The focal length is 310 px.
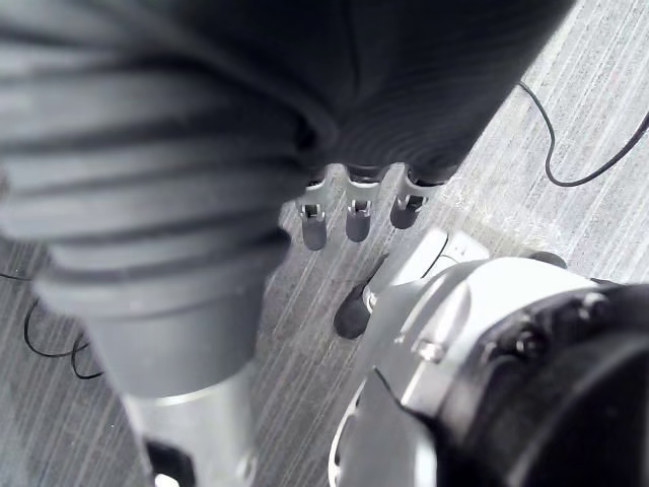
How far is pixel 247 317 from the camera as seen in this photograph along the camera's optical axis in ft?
0.204

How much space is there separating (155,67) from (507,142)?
2.138 ft

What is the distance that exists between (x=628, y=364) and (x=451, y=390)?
47mm

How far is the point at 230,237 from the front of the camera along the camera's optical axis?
0.053 metres

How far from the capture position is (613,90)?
51.7cm

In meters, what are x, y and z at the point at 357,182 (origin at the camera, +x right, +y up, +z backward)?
(0.021, 0.038, -0.157)

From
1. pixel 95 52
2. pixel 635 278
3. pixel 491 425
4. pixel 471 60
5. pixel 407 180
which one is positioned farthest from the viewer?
pixel 635 278

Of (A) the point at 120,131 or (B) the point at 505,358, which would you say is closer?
(A) the point at 120,131

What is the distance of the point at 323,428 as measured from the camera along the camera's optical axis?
0.670 metres

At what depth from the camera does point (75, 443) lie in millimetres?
779

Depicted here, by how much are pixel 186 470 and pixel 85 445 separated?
3.322 feet

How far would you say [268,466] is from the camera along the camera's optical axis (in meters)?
0.704

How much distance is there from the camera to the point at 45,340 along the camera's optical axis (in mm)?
742

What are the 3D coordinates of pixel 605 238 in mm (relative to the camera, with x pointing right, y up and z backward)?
(527, 33, -553)

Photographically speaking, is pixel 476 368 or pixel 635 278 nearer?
pixel 476 368

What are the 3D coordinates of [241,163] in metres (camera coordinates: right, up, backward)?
(-0.013, 0.016, -0.053)

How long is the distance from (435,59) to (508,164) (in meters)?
0.603

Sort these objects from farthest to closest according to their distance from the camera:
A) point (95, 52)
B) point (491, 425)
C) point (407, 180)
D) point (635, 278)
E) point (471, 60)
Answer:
point (635, 278), point (407, 180), point (491, 425), point (471, 60), point (95, 52)

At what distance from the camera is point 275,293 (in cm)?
63.9

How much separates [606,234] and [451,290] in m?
0.621

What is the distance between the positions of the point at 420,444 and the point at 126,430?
891 millimetres

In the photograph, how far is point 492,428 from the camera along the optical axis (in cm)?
8.5

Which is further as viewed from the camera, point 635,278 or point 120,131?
point 635,278
